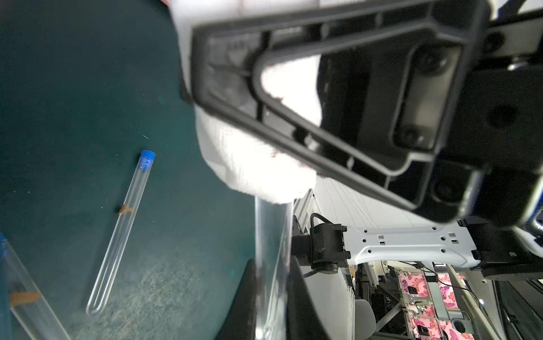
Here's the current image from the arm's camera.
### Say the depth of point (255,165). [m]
0.060 metres

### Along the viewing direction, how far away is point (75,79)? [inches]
8.0 inches

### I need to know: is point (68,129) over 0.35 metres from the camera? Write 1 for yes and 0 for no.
0

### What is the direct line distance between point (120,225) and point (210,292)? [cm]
15.0 centimetres

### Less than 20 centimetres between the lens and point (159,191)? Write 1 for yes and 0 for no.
0

